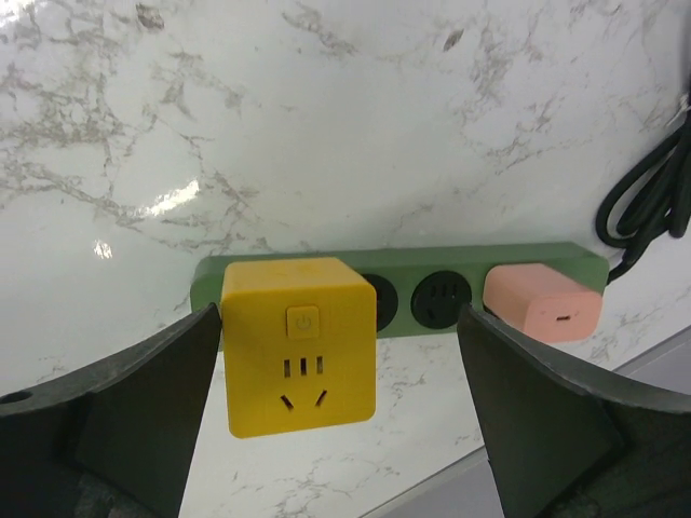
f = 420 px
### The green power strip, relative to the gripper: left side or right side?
right

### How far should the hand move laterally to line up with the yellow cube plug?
left: 15 mm

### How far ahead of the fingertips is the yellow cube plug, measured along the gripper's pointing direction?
approximately 5 mm

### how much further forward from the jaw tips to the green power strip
approximately 66 mm

